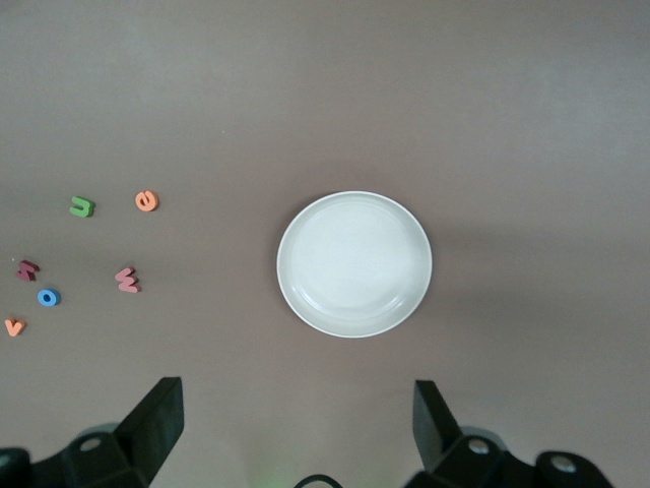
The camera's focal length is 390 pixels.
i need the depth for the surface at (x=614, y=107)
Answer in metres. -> 0.471 metres from the camera.
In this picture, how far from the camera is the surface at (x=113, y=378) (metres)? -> Roughly 0.581 metres.
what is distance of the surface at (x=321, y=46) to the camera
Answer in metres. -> Looks like 0.457 metres.
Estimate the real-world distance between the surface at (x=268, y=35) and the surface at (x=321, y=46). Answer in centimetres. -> About 6.3 centimetres.
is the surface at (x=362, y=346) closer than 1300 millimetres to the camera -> Yes
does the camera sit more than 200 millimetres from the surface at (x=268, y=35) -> Yes
